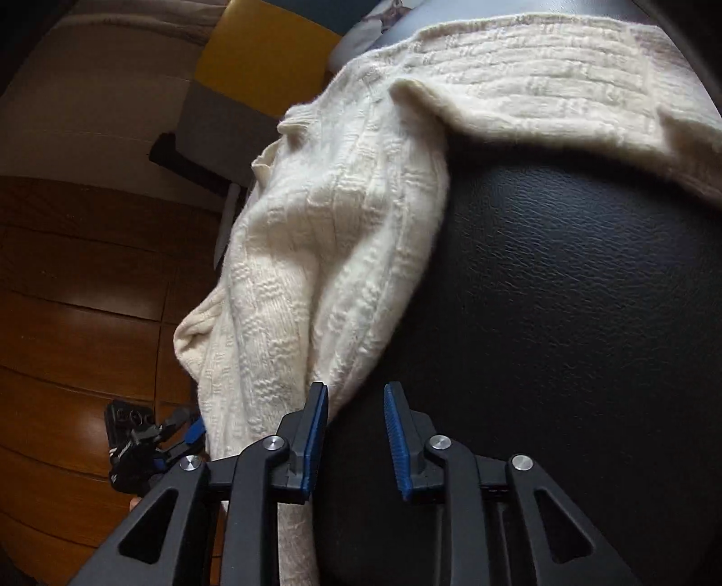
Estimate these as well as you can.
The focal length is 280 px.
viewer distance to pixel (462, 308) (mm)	127
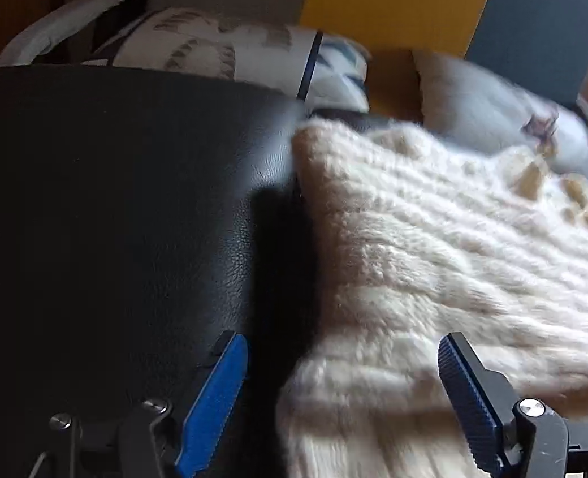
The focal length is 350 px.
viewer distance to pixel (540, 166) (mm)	234
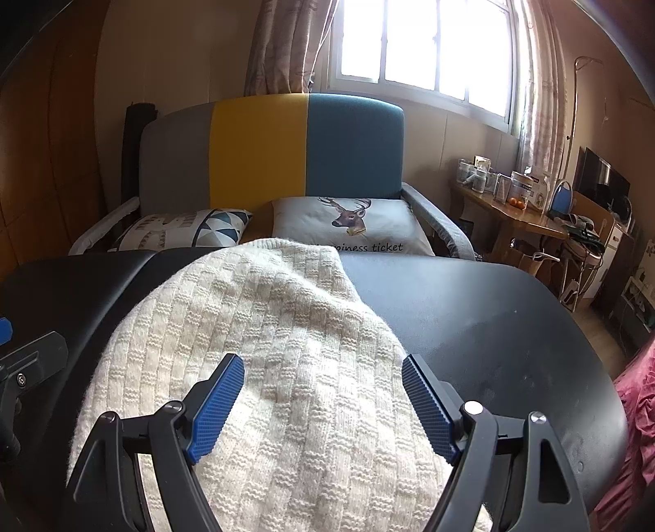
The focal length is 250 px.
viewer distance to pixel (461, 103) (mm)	920
